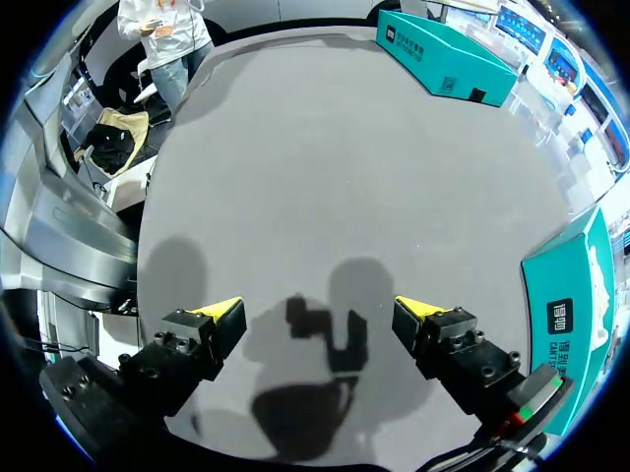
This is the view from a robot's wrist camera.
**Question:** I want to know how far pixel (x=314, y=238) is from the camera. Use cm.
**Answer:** 24.9 centimetres, roughly.

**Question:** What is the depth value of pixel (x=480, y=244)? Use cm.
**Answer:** About 23.6 centimetres.

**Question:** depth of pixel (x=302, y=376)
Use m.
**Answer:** It's about 0.189 metres away.

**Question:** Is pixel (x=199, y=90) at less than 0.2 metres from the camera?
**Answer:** No.

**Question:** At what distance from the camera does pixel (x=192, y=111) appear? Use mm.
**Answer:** The camera is 364 millimetres from pixel (x=192, y=111).

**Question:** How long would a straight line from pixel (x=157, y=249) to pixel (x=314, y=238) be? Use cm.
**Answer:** About 24.4 centimetres, straight-line.

